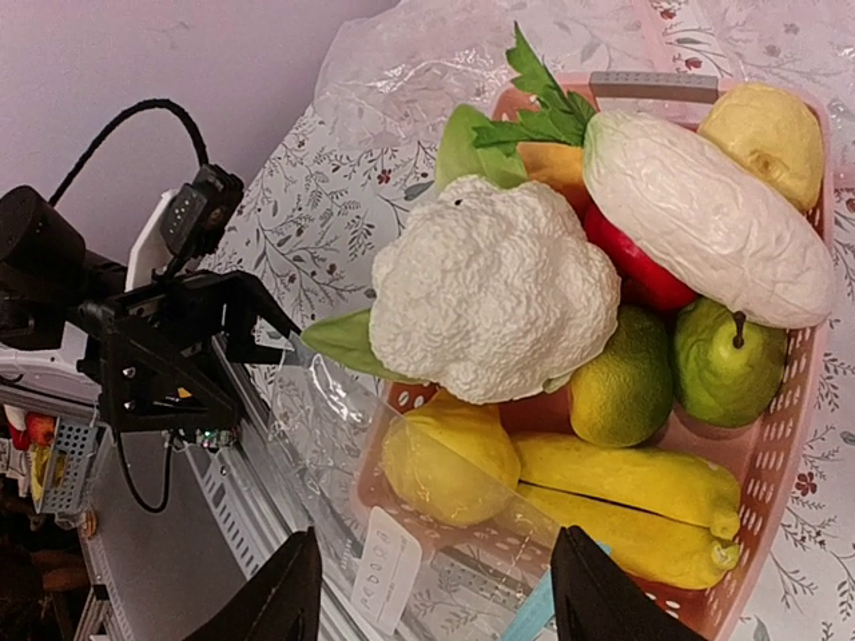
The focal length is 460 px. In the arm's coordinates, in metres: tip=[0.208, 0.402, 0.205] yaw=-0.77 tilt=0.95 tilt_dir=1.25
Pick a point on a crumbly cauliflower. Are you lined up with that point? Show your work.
Crumbly cauliflower: pixel (497, 301)
Spot straight below the gripper: (594, 506)
Gap right in the picture ≈ -0.006 m
Gap up in the picture ≈ 0.084 m
Picture right, in the arm's axes = (cos(yaw), sin(yaw)) = (cos(-0.77), sin(-0.77)) = (0.718, -0.696)
Picture up, in the arm's axes = (-sin(yaw), cos(yaw)) = (0.696, 0.718)
Move = gap right × picture right + gap up × picture up = -0.006 × (0.718, -0.696) + 0.084 × (0.696, 0.718) = (0.054, 0.064) m
New position = tip + move = (0.208, 0.402) + (0.054, 0.064) = (0.262, 0.466) m
Distance to move = √(0.054² + 0.064²) = 0.084 m
Lined up (within 0.02 m)? 0.084 ≥ 0.02, so no
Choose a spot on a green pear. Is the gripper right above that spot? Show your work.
Green pear: pixel (728, 359)
Spot straight below the gripper: (594, 506)
Gap right in the picture ≈ 0.078 m
Gap up in the picture ≈ 0.055 m
Picture right, in the arm's axes = (cos(yaw), sin(yaw)) = (cos(-0.77), sin(-0.77)) = (0.718, -0.696)
Picture up, in the arm's axes = (-sin(yaw), cos(yaw)) = (0.696, 0.718)
Move = gap right × picture right + gap up × picture up = 0.078 × (0.718, -0.696) + 0.055 × (0.696, 0.718) = (0.094, -0.015) m
New position = tip + move = (0.208, 0.402) + (0.094, -0.015) = (0.302, 0.387) m
Distance to move = √(0.094² + (-0.015)²) = 0.095 m
Lined up (within 0.02 m)? 0.095 ≥ 0.02, so no
